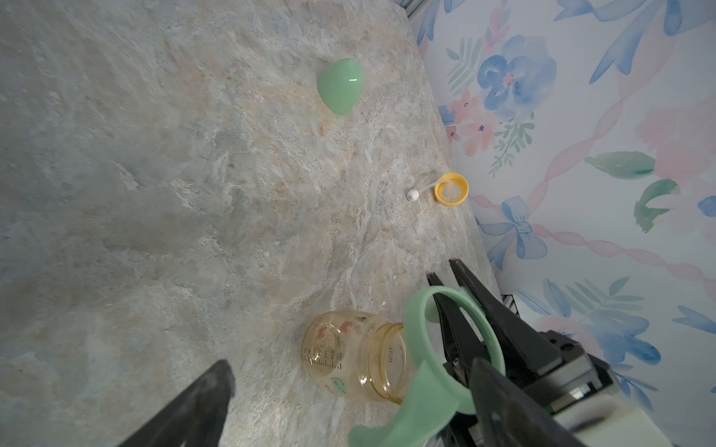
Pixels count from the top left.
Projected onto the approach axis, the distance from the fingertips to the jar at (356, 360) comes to 0.06 m.
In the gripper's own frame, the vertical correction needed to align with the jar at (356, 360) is 0.08 m down.
